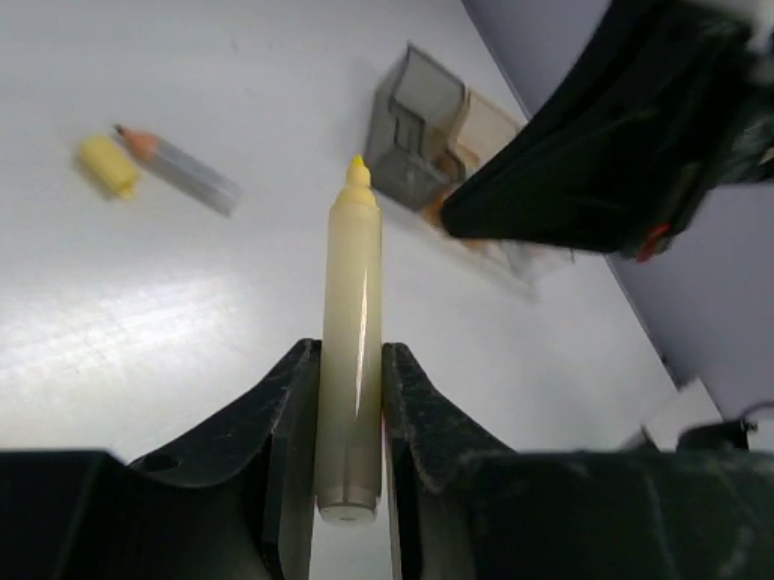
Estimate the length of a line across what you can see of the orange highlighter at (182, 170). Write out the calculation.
True size ~ 10.4 cm
Endpoints: (114, 127), (236, 204)
Apparent size = sqrt((236 - 114)**2 + (204 - 127)**2) = 144 px
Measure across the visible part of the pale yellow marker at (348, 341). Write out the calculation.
True size ~ 1.3 cm
Endpoints: (323, 341), (380, 341)
Apparent size = 380 - 323 = 57 px
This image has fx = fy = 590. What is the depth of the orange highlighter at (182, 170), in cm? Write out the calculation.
Distance = focal length * true size / apparent size = 590 * 10.4 / 144 = 42.6 cm
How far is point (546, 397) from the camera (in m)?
0.598
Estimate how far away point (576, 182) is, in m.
0.240
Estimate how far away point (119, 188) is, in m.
0.406
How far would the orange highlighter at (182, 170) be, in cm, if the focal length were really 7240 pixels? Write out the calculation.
Distance = focal length * true size / apparent size = 7240 * 10.4 / 144 = 522.9 cm
